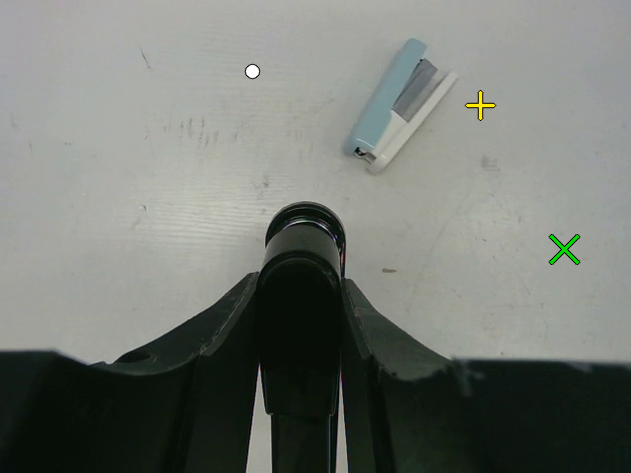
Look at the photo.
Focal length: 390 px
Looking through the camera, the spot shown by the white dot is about 30.8 centimeters away.
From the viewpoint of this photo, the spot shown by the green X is 34.6 centimeters away.
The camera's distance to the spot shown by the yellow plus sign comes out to 33.4 centimeters.
